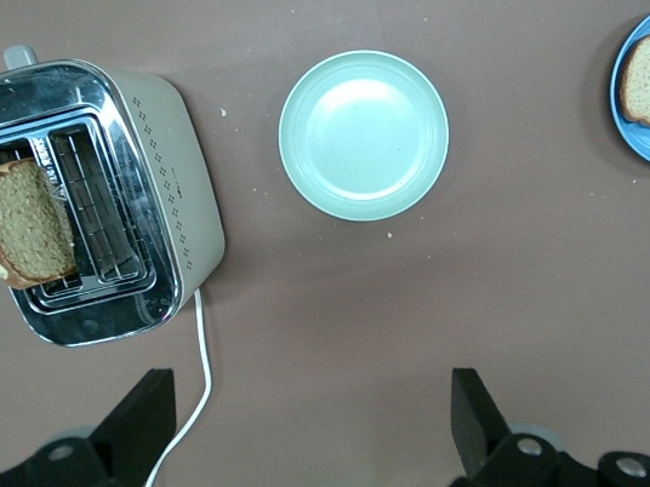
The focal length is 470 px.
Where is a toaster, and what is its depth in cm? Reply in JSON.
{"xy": [110, 135], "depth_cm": 39.1}
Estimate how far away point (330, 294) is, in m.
0.606
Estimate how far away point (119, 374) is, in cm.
62.5
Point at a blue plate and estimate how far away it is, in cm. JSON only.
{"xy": [363, 126], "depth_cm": 56.1}
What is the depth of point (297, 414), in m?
0.637
